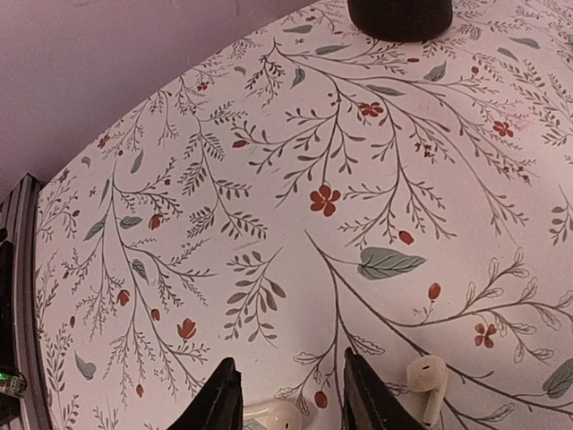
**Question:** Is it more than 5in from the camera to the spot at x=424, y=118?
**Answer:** Yes.

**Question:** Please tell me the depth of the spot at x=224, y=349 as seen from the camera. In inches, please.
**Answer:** 5.6in.

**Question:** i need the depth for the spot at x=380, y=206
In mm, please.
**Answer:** 158mm.

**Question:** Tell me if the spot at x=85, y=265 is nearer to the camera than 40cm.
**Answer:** Yes.

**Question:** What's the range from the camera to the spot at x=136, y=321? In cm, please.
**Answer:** 16.4cm.

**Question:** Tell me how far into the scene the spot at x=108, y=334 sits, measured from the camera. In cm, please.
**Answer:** 16.4cm.

